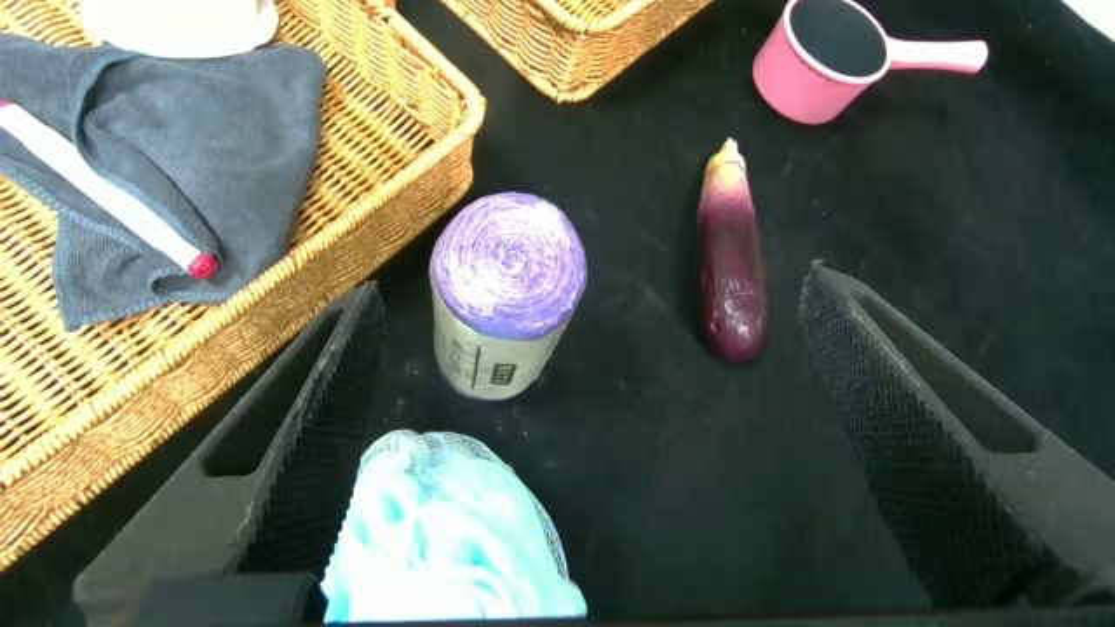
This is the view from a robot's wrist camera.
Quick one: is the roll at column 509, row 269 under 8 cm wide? Yes.
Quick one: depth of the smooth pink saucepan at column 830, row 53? Approximately 43.2 cm.
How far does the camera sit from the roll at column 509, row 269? Approximately 22.3 cm.
